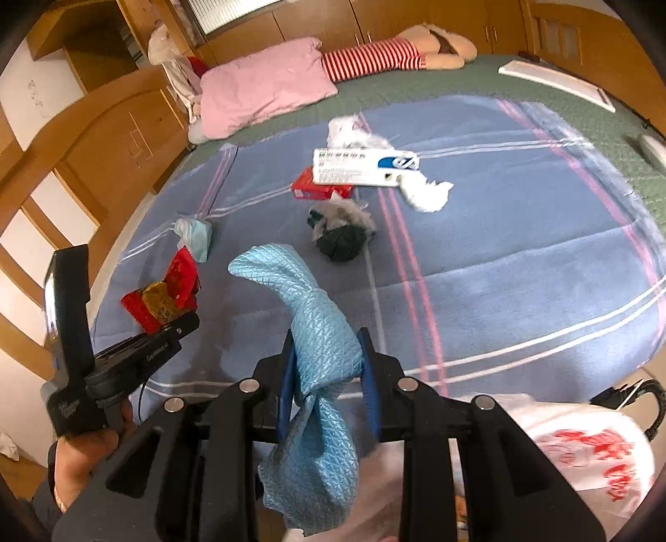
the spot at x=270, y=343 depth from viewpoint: 24.0 centimetres
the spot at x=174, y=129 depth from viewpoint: 79.6 centimetres
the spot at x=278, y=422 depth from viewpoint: 6.5 centimetres
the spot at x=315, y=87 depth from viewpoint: 70.6 centimetres
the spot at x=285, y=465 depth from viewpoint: 8.0 centimetres
